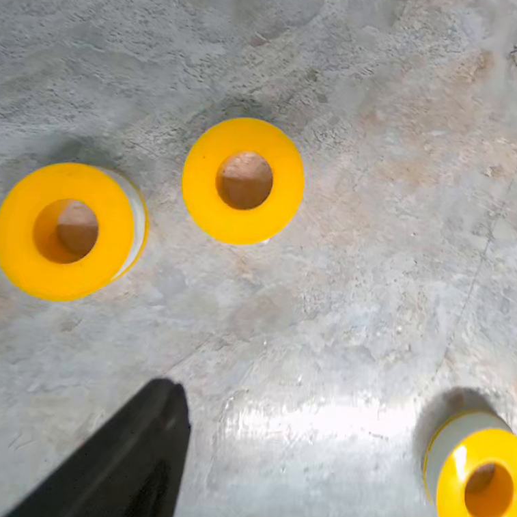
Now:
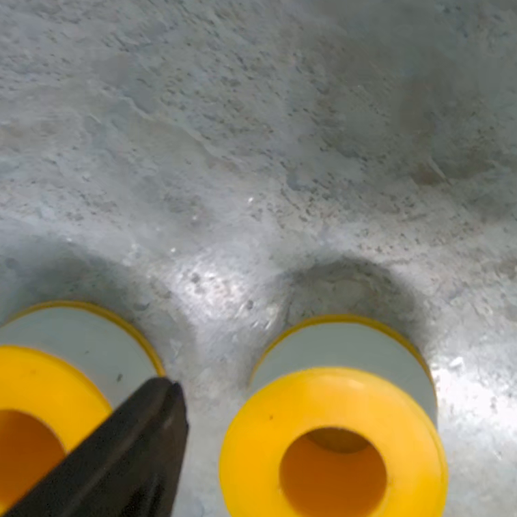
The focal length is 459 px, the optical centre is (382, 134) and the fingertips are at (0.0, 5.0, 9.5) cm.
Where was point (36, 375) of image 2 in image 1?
[72, 175]
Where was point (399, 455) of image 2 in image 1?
[275, 159]
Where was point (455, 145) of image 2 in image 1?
[266, 23]
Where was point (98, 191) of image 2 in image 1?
[80, 98]
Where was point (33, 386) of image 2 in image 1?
[72, 182]
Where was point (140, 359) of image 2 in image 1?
[126, 183]
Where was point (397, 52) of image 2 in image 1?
out of view
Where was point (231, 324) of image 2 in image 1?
[173, 151]
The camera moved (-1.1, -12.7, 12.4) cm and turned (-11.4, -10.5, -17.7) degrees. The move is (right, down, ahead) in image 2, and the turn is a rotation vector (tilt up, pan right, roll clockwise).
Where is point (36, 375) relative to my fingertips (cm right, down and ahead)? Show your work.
Match in image 1: (72, 175)
Lens distortion: small
Corrected for the turn = (72, 175) rotated by (11.4, 10.5, 17.7) degrees = (192, 8)
Parallax in y = 8 - 375 = -367 px
Pixels from centre = 8 - 134 = -126 px
Depth = (focal length * move down - pixels from centre * move ahead) / parallax = (459 * (-12.7) - (-126) * 12.4) / (-367) = (-5829.3 - (-1562.4)) / (-367) = -4266.9 / (-367) = 11.6 cm
Right of the camera ≈ -8.8 cm
Down from the camera ≈ 5.7 cm
From the fingertips = (right, down, depth) - fingertips = (-8.8, 5.7, 11.6) - (0.0, 5.0, 9.5) = (-8.8, 0.7, 2.1) cm
Between the fingers? no
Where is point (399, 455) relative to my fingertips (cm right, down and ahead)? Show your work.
Match in image 1: (275, 159)
Lens distortion: small
Corrected for the turn = (275, 159) rotated by (11.4, 10.5, 17.7) degrees = (371, 48)
Parallax in y = 48 - 455 = -407 px
Pixels from centre = 48 - 134 = -86 px
Depth = (focal length * move down - pixels from centre * move ahead) / parallax = (459 * (-12.7) - (-86) * 12.4) / (-407) = (-5829.3 - (-1066.4)) / (-407) = -4762.9 / (-407) = 11.7 cm
Right of the camera ≈ 0.4 cm
Down from the camera ≈ 7.7 cm
From the fingertips = (right, down, depth) - fingertips = (0.4, 7.7, 11.7) - (0.0, 5.0, 9.5) = (0.4, 2.7, 2.2) cm
Between the fingers? no
